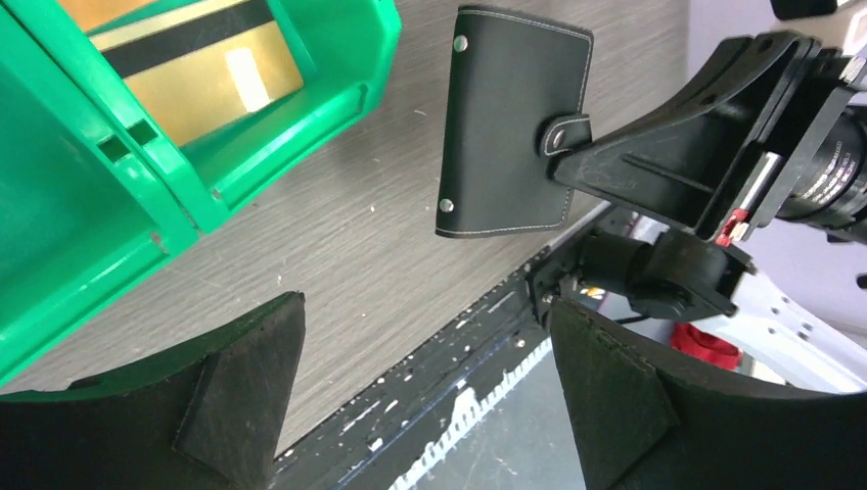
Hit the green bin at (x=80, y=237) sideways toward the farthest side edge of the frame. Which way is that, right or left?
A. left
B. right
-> B
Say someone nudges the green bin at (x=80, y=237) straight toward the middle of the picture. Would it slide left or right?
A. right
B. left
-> A
